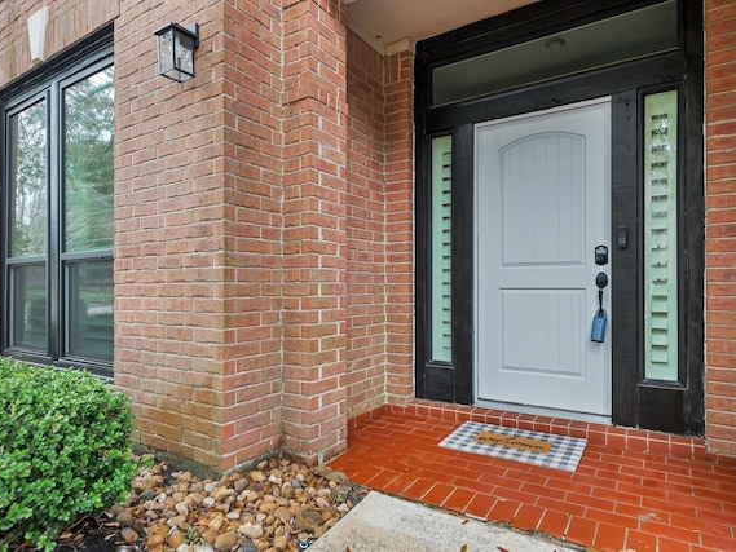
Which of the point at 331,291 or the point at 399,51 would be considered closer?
the point at 331,291

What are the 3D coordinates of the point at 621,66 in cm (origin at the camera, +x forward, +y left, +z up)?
(249, -145, 120)

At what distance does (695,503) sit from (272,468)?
1.87 metres

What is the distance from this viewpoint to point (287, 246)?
2.30 meters

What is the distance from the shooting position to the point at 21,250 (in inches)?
143

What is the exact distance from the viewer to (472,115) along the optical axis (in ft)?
9.76

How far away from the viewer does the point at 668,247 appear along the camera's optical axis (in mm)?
2385

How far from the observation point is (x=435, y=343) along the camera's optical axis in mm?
3171

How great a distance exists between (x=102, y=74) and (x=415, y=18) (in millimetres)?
2125

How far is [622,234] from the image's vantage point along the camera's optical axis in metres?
2.48

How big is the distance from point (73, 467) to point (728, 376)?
9.27 feet

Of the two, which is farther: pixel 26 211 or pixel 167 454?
pixel 26 211

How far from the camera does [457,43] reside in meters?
3.03

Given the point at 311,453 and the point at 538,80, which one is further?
the point at 538,80

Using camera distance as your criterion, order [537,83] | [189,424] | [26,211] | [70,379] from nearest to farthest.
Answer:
[70,379]
[189,424]
[537,83]
[26,211]

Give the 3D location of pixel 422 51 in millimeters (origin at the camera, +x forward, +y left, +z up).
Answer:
(3161, -393, 1625)

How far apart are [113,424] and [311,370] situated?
0.90 metres

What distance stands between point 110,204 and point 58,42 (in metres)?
1.24

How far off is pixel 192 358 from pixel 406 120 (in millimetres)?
2153

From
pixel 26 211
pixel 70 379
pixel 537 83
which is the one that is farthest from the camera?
pixel 26 211

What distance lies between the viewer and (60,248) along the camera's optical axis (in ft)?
10.5

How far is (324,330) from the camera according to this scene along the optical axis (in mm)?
2310

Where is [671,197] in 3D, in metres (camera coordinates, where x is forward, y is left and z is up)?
(2.38, -1.67, 0.43)
